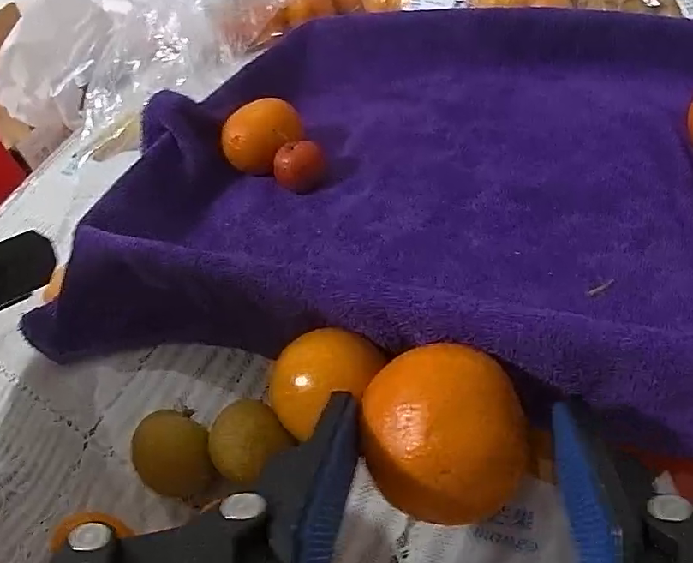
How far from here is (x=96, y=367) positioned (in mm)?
205

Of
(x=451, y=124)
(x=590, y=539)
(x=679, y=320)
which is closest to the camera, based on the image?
(x=590, y=539)

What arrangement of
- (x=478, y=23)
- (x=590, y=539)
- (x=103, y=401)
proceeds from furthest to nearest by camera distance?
(x=478, y=23)
(x=103, y=401)
(x=590, y=539)

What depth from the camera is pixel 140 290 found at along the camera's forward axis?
194 mm

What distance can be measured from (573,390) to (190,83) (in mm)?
362

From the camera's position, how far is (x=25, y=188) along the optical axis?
38.7cm

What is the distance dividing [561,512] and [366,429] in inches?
2.17

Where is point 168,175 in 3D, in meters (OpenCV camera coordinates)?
(-0.089, -0.050, 0.245)

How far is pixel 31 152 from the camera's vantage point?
0.71m

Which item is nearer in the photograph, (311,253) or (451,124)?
(311,253)

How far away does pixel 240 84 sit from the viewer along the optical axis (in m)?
0.28

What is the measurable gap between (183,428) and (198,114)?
16.9 centimetres

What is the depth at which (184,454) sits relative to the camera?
0.14 m

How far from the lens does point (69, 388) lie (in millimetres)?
202

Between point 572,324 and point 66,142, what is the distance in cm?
46.2

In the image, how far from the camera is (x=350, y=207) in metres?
0.22

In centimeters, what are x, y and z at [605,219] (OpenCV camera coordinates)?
(9.0, -2.2, 16.9)

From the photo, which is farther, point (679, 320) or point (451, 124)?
point (451, 124)

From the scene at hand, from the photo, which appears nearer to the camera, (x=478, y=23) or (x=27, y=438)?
(x=27, y=438)

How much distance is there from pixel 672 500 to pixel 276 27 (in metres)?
0.42

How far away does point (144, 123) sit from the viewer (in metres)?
0.25

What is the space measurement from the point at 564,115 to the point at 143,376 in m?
0.21

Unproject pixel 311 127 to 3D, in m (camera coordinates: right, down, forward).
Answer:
(-0.021, -0.082, 0.276)
